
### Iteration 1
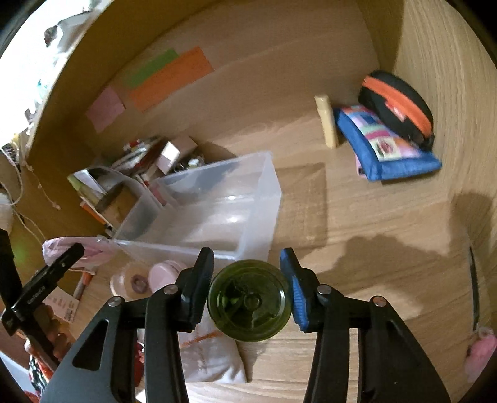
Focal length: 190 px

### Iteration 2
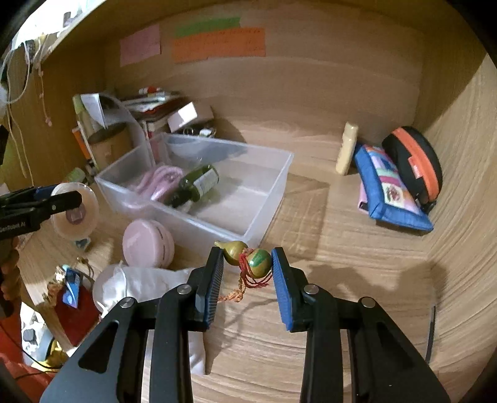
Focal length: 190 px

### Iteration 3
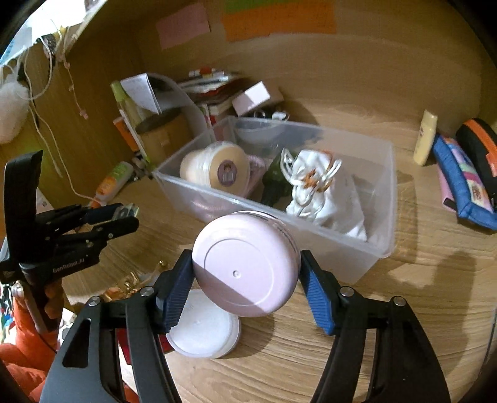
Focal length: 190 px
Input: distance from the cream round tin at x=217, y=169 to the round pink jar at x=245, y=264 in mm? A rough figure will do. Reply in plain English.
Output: roughly 124 millimeters
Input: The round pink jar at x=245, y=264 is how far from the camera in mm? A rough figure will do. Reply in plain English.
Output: The camera is 92 millimeters from the round pink jar at x=245, y=264.
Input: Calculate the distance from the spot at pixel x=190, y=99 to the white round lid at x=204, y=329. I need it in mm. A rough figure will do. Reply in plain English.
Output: My estimate is 315 millimeters.
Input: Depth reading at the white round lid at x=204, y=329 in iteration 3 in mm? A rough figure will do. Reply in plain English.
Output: Looks like 128 millimeters.
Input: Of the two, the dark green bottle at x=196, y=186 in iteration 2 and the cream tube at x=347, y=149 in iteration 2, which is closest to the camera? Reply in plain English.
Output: The dark green bottle.
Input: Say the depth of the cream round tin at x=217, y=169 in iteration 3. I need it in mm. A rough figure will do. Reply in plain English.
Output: Somewhere near 192 millimeters.
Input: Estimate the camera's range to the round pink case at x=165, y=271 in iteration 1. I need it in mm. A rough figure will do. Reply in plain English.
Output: Estimated at 200 millimeters.
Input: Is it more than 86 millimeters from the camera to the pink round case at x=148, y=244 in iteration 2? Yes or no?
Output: Yes
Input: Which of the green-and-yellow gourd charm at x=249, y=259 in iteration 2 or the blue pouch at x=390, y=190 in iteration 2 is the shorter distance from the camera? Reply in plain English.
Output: The nearer one is the green-and-yellow gourd charm.
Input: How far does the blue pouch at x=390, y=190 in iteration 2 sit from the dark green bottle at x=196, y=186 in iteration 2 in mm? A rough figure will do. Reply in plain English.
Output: Looks like 275 millimeters.
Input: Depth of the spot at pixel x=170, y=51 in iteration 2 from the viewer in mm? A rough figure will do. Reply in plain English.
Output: The depth is 300 millimeters.
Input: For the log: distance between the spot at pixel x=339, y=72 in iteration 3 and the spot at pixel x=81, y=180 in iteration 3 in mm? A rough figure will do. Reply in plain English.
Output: It's about 561 millimeters.
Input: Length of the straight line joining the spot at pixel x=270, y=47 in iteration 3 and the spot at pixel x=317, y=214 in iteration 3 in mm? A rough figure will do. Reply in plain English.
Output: approx 315 millimeters
